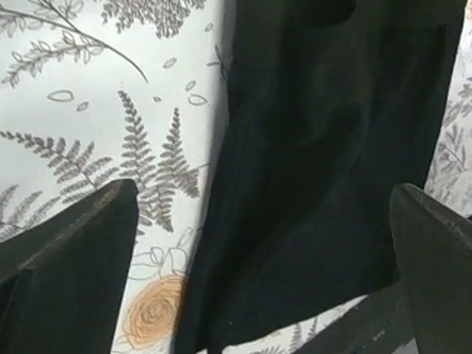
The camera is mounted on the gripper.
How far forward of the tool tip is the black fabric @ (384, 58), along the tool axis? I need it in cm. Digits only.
13.9

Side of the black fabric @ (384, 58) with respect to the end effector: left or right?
right

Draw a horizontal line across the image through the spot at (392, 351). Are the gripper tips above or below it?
above

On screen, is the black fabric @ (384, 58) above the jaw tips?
yes

